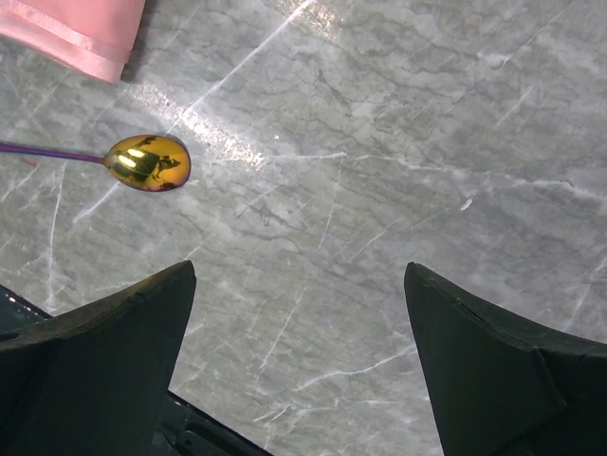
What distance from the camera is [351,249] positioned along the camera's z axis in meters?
0.259

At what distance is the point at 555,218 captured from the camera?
0.226 meters

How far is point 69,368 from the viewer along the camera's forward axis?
74 millimetres

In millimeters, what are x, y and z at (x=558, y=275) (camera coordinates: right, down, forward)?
(159, 32, 237)

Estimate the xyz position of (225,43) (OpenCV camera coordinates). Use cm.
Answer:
(-5.3, -11.4, 23.2)

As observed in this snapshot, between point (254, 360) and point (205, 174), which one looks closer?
point (205, 174)

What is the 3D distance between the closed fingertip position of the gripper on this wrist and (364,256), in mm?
117

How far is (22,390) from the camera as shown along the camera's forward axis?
63 millimetres

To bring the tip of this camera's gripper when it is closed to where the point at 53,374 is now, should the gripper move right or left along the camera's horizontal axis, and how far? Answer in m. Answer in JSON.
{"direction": "left", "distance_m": 0.043}

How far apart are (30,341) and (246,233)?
200 millimetres

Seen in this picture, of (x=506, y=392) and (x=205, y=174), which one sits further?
(x=205, y=174)

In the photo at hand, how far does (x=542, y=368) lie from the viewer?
0.060 meters

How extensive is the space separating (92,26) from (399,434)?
1.192ft

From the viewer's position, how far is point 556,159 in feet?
0.709

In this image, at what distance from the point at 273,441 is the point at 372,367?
12.5 cm

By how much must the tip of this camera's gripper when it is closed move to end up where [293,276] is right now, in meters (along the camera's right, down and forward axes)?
(-0.007, 0.019, 0.126)

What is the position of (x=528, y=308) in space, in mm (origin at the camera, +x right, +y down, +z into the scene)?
(146, 55, 248)

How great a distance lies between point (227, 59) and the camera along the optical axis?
235 mm

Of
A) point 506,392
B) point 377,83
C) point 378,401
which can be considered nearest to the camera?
point 506,392

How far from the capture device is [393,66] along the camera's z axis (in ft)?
0.715

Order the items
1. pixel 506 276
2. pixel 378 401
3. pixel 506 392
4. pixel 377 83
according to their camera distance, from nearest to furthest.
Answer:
pixel 506 392 → pixel 377 83 → pixel 506 276 → pixel 378 401

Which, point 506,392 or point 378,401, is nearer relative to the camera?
point 506,392

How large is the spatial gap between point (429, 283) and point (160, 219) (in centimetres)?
22.3

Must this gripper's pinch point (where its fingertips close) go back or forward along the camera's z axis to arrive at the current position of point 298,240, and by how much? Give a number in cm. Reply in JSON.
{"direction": "forward", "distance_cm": 11.6}

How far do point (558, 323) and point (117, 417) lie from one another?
0.265 m

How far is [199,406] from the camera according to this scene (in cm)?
33.6

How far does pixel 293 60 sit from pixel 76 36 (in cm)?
13.2
